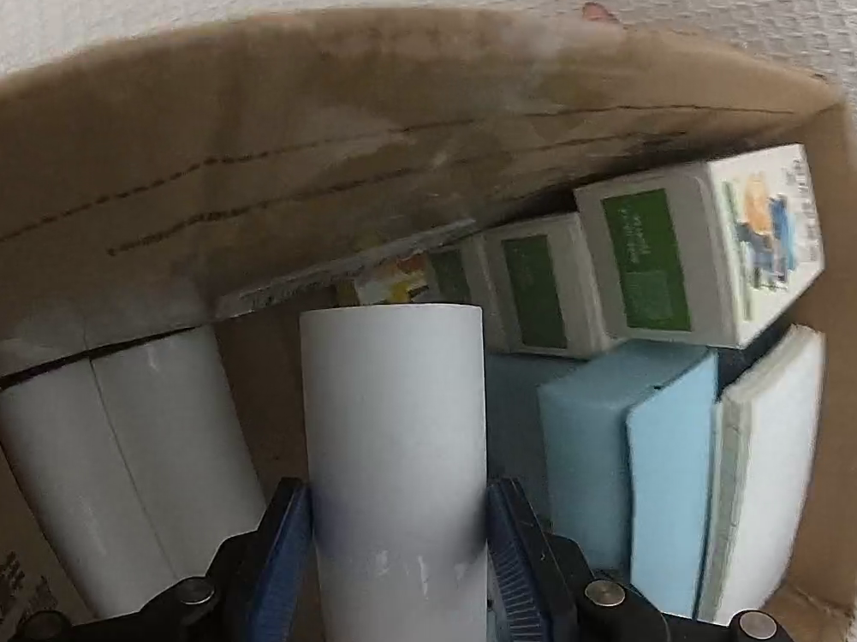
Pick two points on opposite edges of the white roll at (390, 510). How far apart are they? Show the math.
Actual span ~ 3.8 cm
Edges: (314, 513), (484, 507)
Span in the image = sqrt((484 - 314)**2 + (513 - 507)**2) = 170 px
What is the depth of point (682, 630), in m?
0.071
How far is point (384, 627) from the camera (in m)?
0.108
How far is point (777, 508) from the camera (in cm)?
16.2
